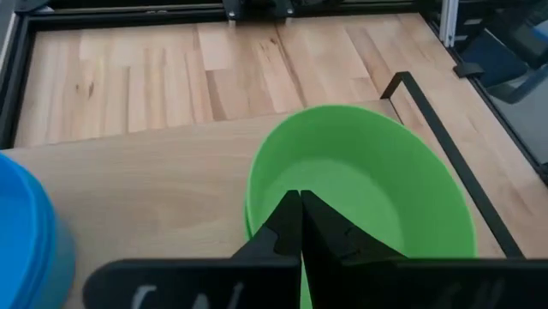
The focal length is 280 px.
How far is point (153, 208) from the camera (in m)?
0.18
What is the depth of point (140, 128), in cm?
37.4
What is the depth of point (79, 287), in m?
0.16
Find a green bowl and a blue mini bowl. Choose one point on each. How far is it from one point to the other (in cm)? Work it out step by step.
Green bowl: pixel (339, 151), depth ≈ 18.2 cm
Blue mini bowl: pixel (37, 245), depth ≈ 11.4 cm
Gap across the image ≈ 14.7 cm
Depth gap = 18.2 − 11.4 = 6.8 cm
Straight-line distance = √(gap across the image² + depth gap²) = √(14.7² + 6.8²) = 16.2 cm
